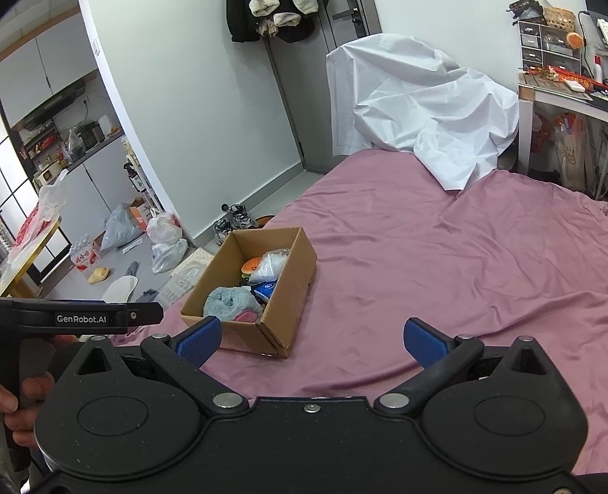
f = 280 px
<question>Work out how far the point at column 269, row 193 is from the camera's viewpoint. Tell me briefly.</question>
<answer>The range from the camera to the point at column 269, row 193 is 178.9 cm.</answer>
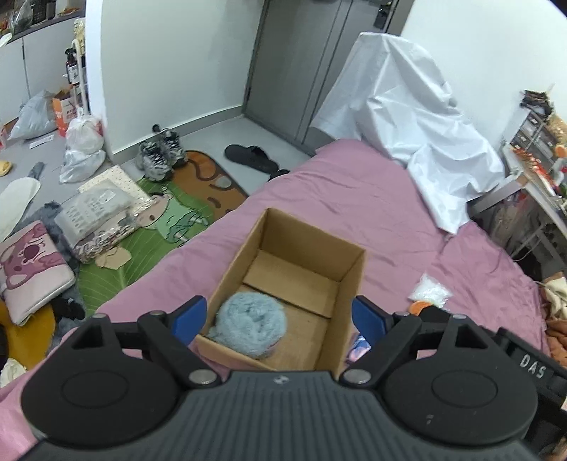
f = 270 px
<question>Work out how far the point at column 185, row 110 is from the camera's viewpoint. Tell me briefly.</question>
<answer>The range from the camera to the point at column 185, row 110 is 126.2 cm.</answer>
